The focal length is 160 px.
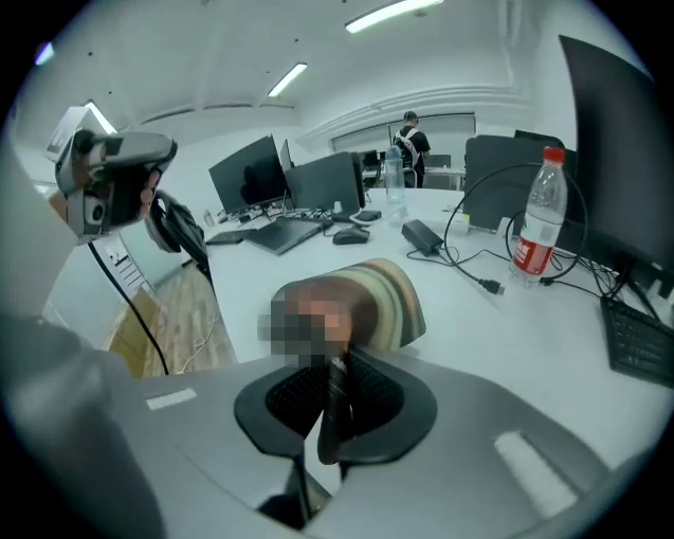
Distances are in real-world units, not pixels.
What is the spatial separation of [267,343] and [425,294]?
0.866 feet

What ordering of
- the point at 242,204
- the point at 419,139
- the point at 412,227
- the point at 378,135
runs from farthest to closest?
the point at 378,135 > the point at 419,139 > the point at 242,204 > the point at 412,227

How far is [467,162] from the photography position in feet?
0.997

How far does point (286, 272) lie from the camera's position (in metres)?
0.379

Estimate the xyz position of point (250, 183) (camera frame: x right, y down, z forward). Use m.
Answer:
(-0.533, -0.523, 0.832)

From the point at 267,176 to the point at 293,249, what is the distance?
60.6 cm

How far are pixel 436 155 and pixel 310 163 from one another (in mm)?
2905

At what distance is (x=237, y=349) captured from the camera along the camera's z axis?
217mm

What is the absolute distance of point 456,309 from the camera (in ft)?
0.656

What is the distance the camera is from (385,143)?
9.676 ft

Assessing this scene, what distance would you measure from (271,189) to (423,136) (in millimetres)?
2141

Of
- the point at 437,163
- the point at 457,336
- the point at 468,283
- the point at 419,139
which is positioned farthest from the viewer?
the point at 437,163

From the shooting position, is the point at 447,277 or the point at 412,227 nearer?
the point at 447,277

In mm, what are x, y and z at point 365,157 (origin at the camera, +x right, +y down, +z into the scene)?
(683, -2703, 3310)

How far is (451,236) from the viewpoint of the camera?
0.361 meters

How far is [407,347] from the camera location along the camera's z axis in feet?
0.576

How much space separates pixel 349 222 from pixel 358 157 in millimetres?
262

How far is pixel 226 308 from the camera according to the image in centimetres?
30.7

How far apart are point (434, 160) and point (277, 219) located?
308.2 centimetres

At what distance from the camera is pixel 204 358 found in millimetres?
1140

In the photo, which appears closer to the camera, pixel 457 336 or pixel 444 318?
pixel 457 336

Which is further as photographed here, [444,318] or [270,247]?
[270,247]

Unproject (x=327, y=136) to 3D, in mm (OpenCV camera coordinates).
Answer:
(-265, -3578, 3500)
